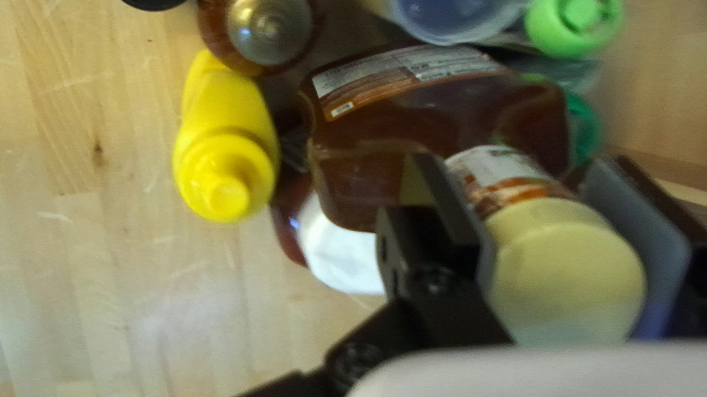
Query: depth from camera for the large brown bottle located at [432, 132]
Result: 20.8 centimeters
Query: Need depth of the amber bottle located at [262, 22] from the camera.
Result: 23.6 centimeters
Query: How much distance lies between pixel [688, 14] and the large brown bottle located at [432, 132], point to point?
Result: 30.4 centimeters
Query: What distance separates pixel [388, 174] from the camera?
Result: 20.6 centimeters
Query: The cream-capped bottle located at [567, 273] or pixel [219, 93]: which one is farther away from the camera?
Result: pixel [219, 93]
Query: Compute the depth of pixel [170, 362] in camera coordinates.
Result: 46.1 centimeters
